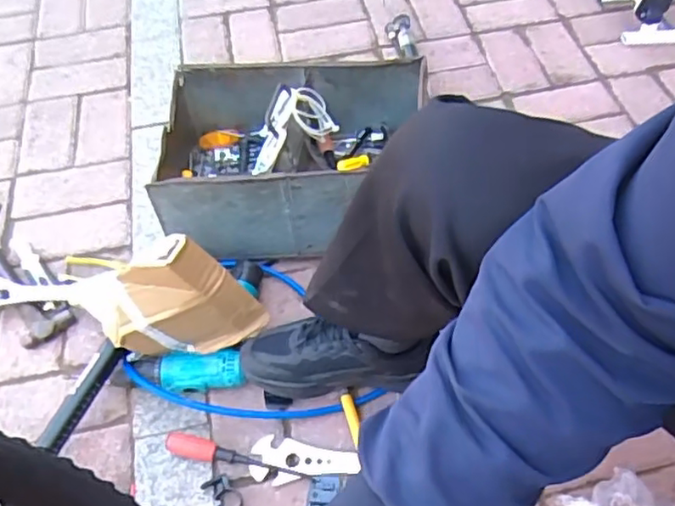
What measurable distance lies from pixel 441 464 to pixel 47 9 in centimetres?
135.2

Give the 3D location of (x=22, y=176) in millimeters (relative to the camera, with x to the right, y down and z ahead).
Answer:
(-543, -133, 1124)

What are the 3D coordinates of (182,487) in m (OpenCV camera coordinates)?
(-0.195, 0.298, 0.814)

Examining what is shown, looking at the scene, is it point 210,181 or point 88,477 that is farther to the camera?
point 210,181

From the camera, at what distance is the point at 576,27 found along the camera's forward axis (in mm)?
1258

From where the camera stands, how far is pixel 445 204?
0.414 metres

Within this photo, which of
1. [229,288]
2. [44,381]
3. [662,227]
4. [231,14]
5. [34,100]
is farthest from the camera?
[231,14]

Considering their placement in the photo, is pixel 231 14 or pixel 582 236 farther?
pixel 231 14

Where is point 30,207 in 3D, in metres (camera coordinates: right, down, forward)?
(-0.513, -0.076, 1.088)

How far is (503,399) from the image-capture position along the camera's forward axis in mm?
369

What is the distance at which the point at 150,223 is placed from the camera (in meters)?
1.056

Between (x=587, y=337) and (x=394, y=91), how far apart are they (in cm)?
78.0

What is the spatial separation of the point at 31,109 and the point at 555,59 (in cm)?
99.9

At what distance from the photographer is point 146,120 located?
120.1 cm

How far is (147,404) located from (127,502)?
0.251 meters

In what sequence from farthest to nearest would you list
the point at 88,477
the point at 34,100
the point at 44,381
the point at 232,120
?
the point at 34,100, the point at 232,120, the point at 44,381, the point at 88,477

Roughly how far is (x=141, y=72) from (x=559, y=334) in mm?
1116

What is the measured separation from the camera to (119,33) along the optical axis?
4.316 ft

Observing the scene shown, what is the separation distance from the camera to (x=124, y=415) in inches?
34.43

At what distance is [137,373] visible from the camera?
860mm

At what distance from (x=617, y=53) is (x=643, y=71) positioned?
6.8 cm

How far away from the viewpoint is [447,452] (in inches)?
14.68

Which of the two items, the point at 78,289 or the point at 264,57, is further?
the point at 264,57
